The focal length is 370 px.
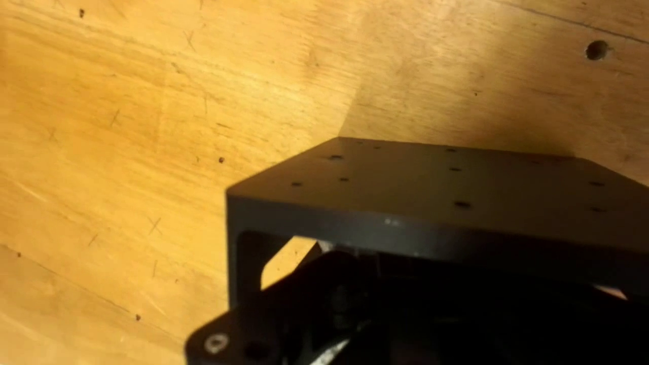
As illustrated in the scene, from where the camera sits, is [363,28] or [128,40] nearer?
[363,28]

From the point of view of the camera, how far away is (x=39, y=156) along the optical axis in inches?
12.16

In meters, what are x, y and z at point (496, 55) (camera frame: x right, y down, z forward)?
(0.090, -0.069, 0.197)

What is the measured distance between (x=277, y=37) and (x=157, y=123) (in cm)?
11.0

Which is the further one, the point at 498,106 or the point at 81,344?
the point at 81,344

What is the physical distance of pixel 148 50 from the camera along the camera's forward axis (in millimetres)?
255

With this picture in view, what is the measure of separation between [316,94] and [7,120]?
0.270m

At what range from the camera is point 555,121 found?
0.644 feet

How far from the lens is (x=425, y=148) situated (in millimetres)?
202

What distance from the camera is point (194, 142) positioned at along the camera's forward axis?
0.861 feet

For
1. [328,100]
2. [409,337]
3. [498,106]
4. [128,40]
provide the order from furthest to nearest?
[128,40], [328,100], [498,106], [409,337]

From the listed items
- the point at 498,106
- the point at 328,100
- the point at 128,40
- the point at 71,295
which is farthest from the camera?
the point at 71,295

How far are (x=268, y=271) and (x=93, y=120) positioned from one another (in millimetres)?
176

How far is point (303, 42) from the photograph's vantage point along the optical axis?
0.735 ft

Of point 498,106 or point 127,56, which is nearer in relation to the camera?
point 498,106

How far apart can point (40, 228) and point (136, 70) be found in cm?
18.2

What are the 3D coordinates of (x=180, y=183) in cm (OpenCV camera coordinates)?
(-10.7, -0.1, 27.4)

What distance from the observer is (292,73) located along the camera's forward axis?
9.08 inches

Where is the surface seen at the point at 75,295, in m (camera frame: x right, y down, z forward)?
(-0.228, 0.101, 0.338)

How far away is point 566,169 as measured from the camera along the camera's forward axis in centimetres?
16.6

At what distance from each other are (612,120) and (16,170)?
432 mm

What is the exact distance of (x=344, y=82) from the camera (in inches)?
8.77

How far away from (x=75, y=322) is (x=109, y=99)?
0.714 ft
